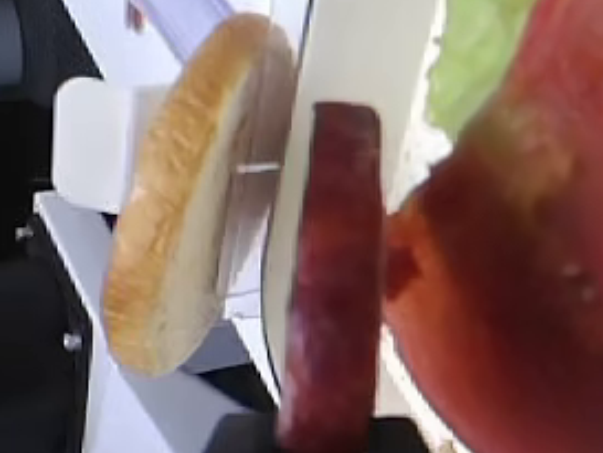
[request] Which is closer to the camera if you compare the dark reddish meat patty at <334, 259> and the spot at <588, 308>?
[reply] The dark reddish meat patty at <334, 259>
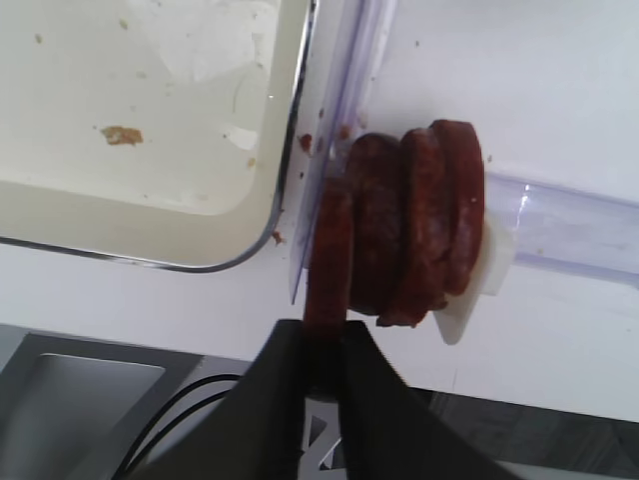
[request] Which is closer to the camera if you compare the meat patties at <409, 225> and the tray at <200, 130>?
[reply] The meat patties
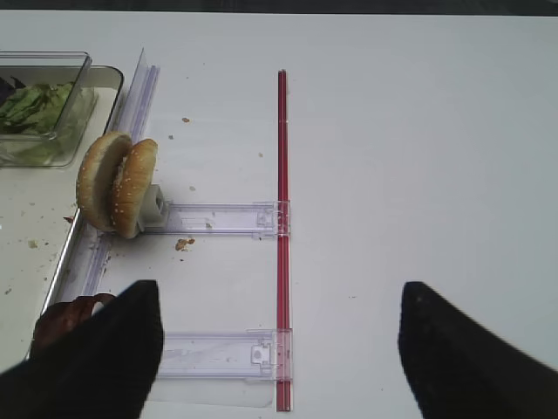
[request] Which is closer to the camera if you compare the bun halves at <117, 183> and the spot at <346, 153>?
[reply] The bun halves at <117, 183>
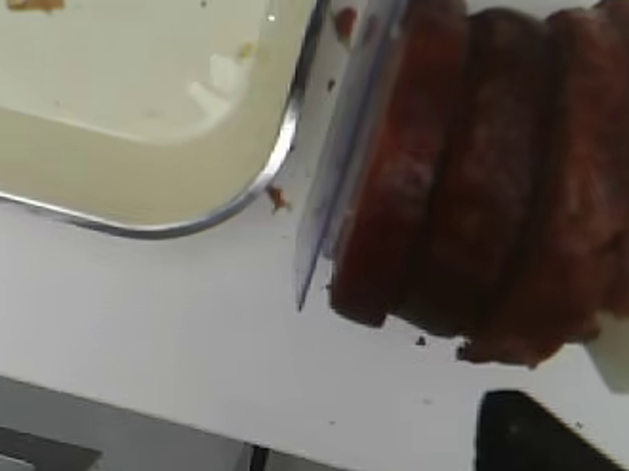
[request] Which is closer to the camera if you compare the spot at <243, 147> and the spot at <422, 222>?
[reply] The spot at <422, 222>
